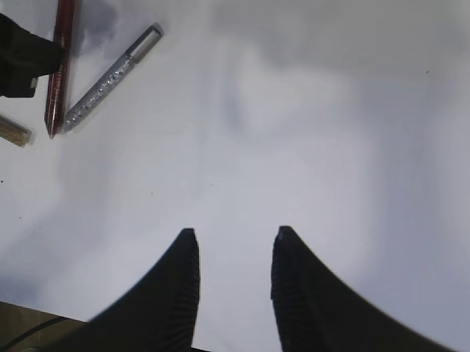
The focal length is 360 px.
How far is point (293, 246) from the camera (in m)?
0.101
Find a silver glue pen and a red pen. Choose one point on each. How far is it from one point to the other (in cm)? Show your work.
Silver glue pen: pixel (139, 49), depth ≈ 30.7 cm
Red pen: pixel (59, 108), depth ≈ 33.5 cm
Gap across the image ≈ 9.3 cm
Depth gap = 33.5 - 30.7 = 2.8 cm
Total distance = √(gap across the image² + depth gap²) = √(9.3² + 2.8²) = 9.7 cm
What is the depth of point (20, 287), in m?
0.391
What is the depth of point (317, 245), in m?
0.312
